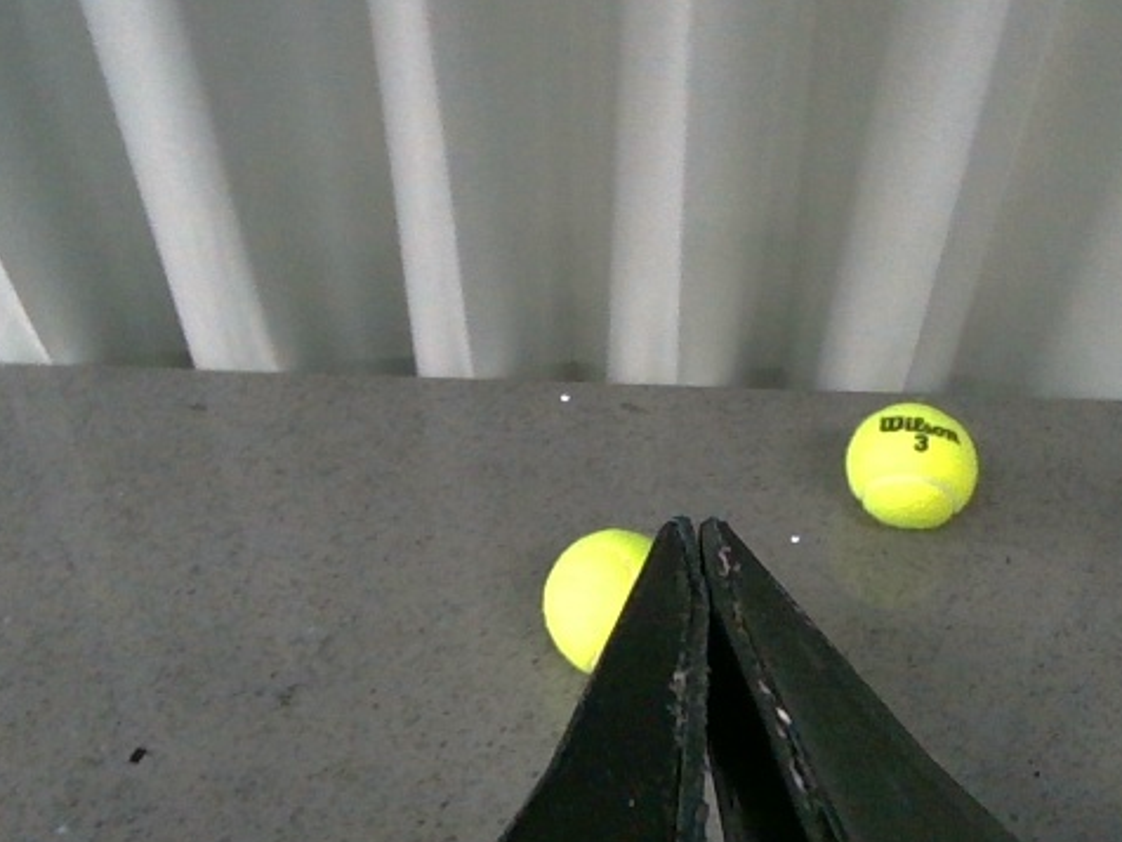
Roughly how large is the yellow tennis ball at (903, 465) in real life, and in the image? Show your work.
True size ≈ 6.8 cm
Opposite edges: (847, 465), (977, 465)
Apparent size = 977 - 847 = 130 px
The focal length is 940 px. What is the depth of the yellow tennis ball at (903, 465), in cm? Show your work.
Depth = focal length * true size / apparent size = 940 * 6.8 / 130 = 49.2 cm
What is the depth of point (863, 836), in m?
0.06
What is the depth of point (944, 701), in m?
0.44
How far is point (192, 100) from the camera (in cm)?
52.9
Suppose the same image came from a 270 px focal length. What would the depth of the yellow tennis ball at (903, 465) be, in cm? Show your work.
Depth = focal length * true size / apparent size = 270 * 6.8 / 130 = 14.1 cm
